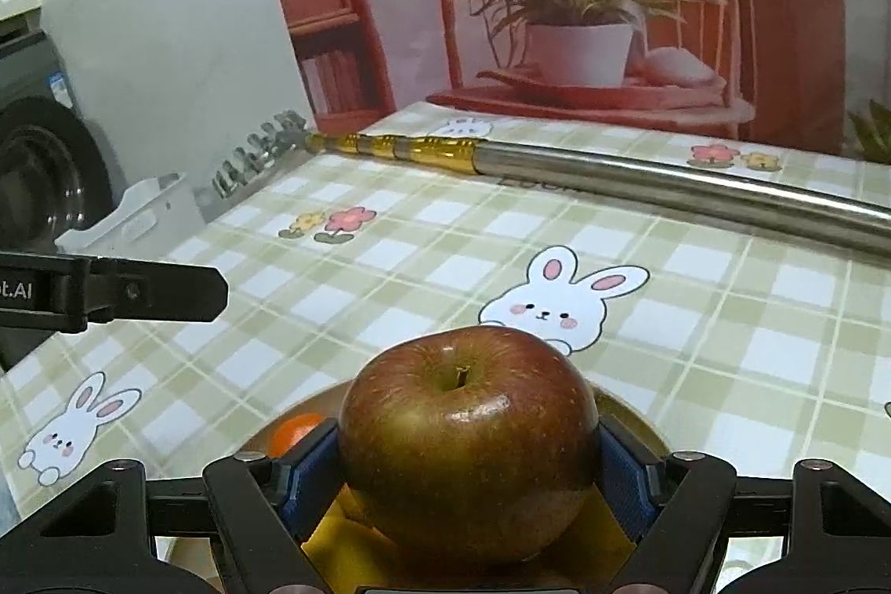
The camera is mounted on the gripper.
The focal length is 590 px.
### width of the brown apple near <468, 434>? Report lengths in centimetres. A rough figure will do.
5 cm

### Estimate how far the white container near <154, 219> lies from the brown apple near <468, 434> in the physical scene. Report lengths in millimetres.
1247 mm

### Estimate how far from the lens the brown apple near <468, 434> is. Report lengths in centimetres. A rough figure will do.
11 cm

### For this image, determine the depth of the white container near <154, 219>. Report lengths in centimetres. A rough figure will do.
113 cm

